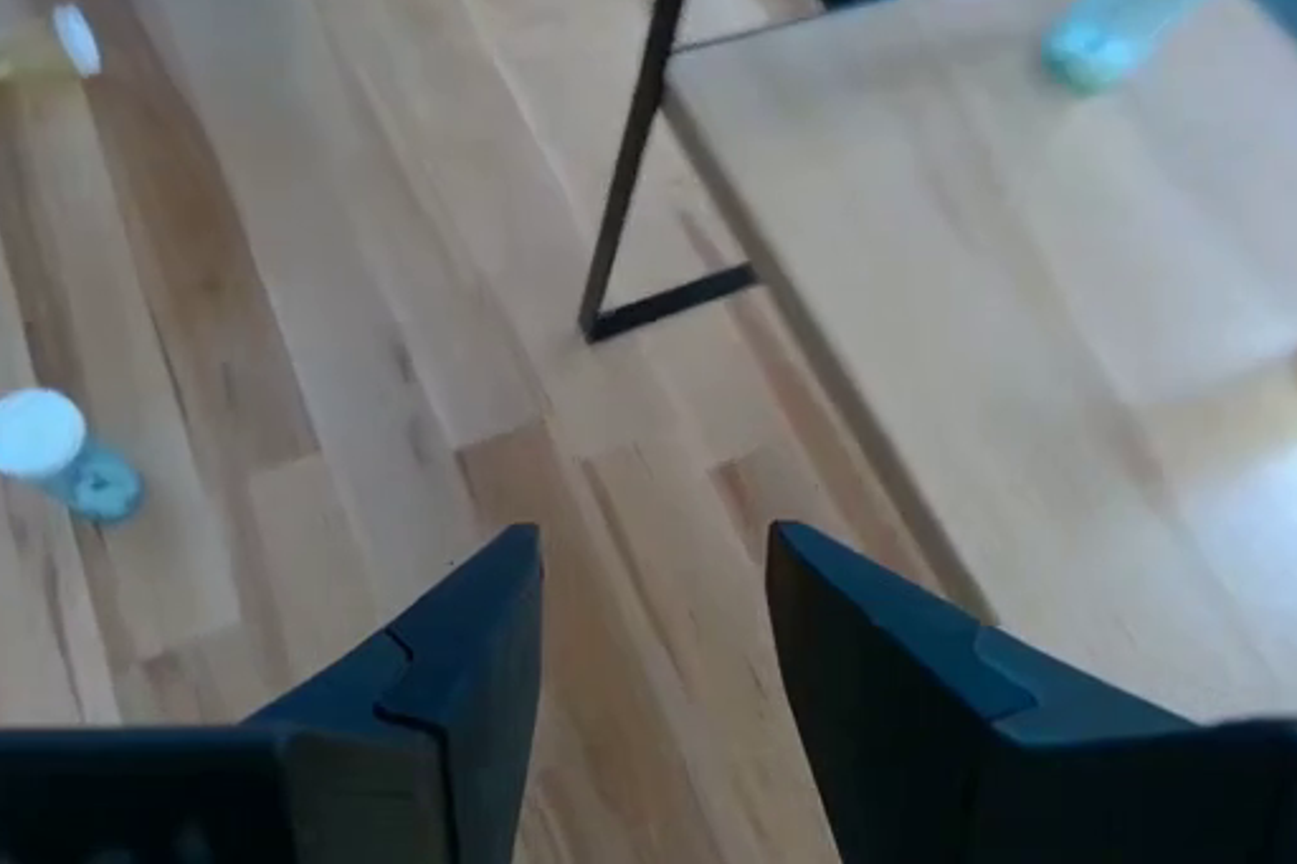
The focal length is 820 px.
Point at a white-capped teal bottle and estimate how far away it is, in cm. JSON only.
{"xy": [44, 452], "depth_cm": 23.7}
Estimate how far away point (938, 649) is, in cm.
7.0
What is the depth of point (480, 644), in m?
0.071
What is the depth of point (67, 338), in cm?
31.5
